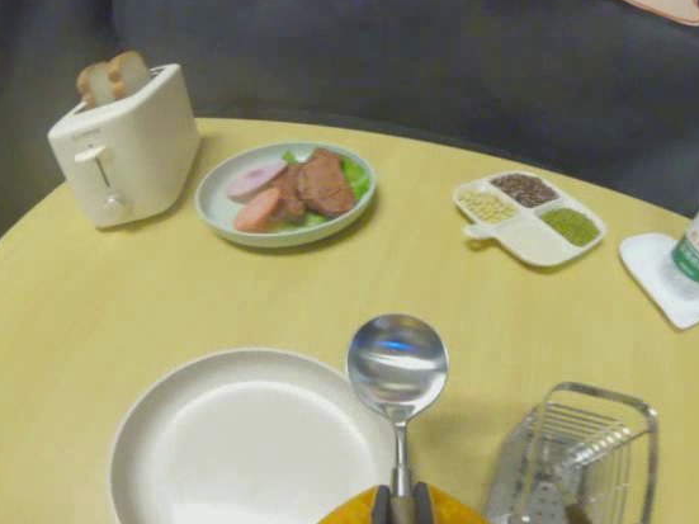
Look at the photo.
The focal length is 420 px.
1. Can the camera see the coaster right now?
Yes
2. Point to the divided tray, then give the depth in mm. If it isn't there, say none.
(529, 216), 473 millimetres
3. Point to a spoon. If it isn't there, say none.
(397, 368)
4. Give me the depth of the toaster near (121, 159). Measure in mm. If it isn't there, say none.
413 millimetres
